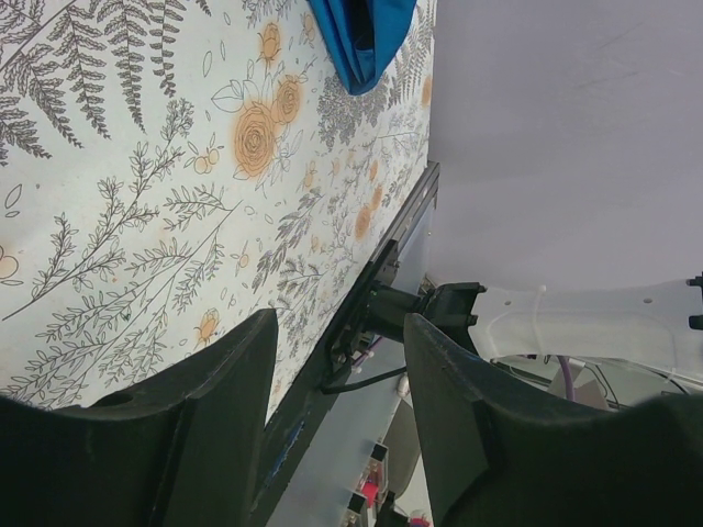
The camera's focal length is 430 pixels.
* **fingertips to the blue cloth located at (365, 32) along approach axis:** 25 cm
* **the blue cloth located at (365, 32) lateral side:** right
